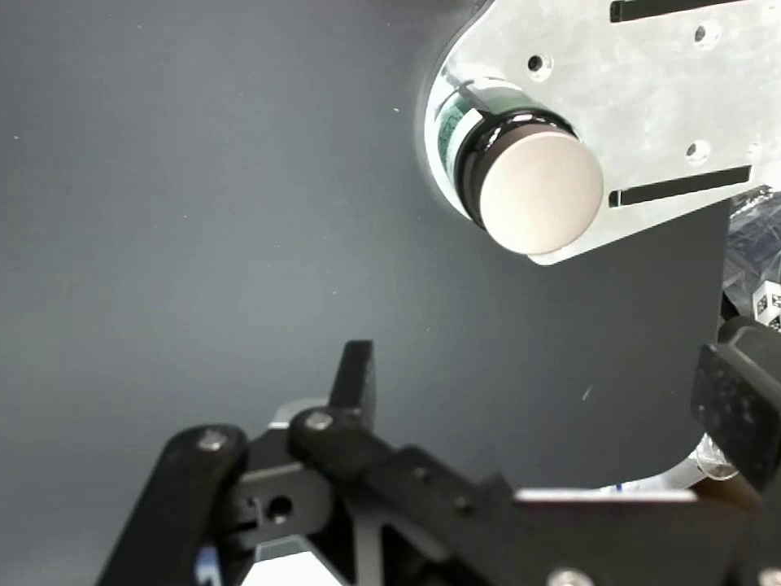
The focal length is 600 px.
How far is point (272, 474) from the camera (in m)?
0.109
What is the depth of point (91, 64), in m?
0.331
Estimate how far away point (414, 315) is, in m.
0.439
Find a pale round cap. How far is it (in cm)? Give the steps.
Pixel: (541, 194)
Endpoints: (510, 249), (572, 136)
Size in pixels = sqrt((572 - 510)^2 + (249 - 136)^2) = 129 px
Actual size ≈ 5.4 cm
Distance = focal length * actual size / size in pixels = 600 * 5.4 / 129 = 25.1 cm
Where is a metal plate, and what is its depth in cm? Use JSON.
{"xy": [653, 86], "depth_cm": 35.8}
